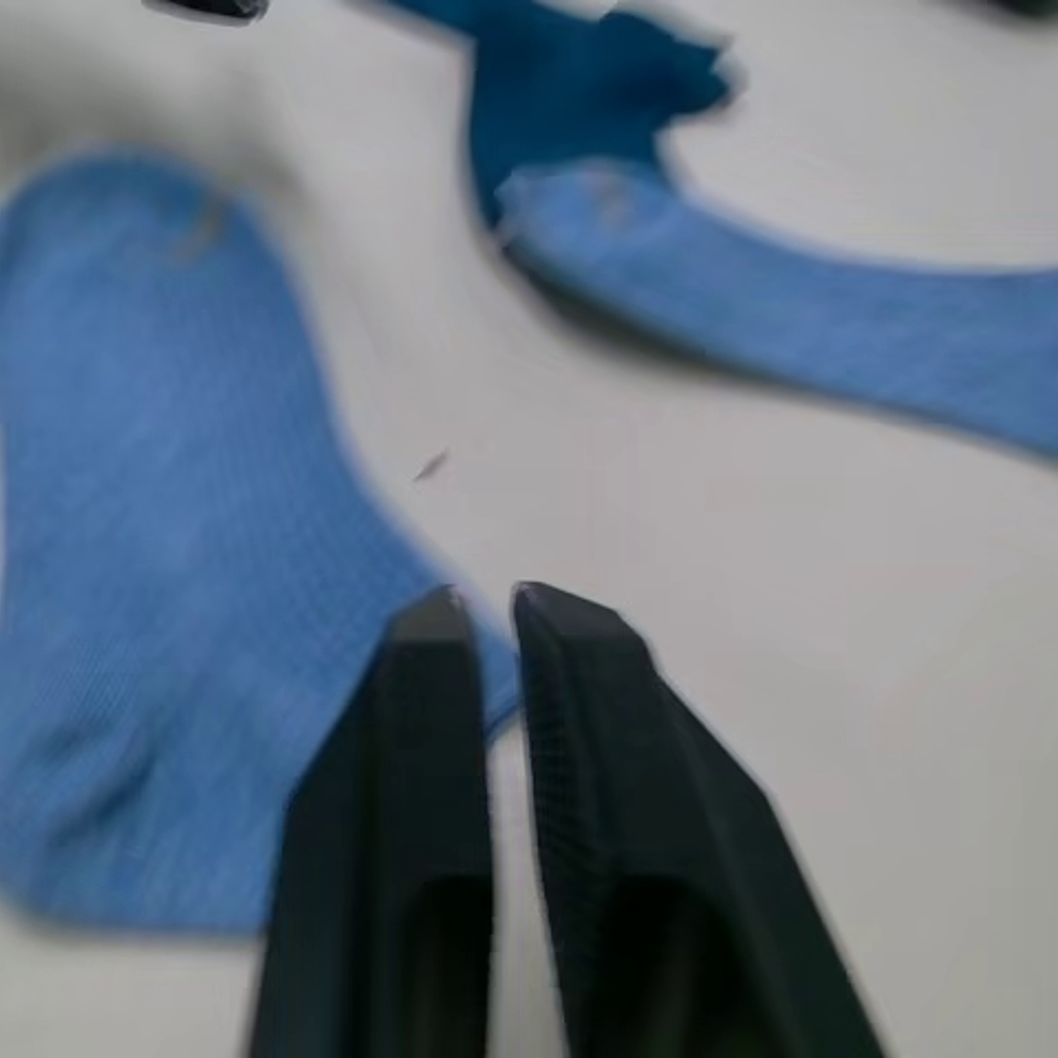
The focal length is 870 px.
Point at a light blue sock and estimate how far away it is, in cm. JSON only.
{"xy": [206, 574], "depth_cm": 16.8}
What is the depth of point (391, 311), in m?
0.232
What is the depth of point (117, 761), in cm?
14.2
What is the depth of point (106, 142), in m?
0.271
